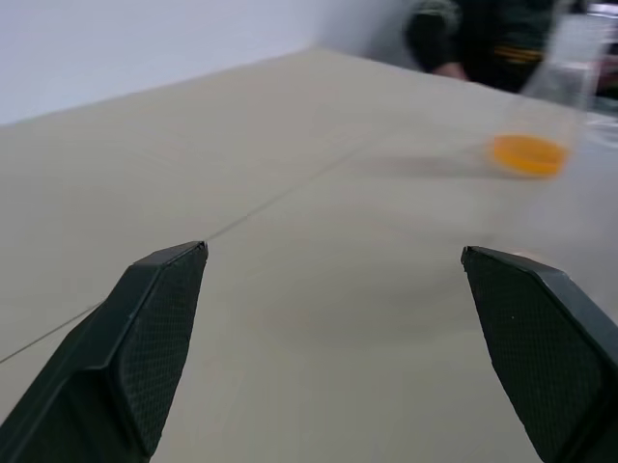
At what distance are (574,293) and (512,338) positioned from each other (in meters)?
0.016

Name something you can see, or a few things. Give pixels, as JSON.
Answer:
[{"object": "orange liquid", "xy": [526, 153]}]

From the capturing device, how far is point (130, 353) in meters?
0.060

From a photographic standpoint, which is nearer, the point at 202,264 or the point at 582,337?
the point at 582,337

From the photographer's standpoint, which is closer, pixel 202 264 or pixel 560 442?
pixel 560 442

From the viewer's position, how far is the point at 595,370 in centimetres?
5.8

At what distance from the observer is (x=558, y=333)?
66 mm

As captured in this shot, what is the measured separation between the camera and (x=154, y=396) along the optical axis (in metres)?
0.068

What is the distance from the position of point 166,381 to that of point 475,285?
0.076m

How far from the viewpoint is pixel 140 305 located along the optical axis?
0.065 meters

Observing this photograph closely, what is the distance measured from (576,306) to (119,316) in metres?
0.079

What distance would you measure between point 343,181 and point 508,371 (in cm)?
33.5

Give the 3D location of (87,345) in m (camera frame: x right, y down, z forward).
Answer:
(-0.034, 0.018, 0.058)

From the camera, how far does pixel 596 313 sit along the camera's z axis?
0.212ft

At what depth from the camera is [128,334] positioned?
60 millimetres

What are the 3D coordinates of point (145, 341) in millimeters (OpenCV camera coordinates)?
(-28, 19, 65)

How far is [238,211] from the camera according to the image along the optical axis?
1.153ft
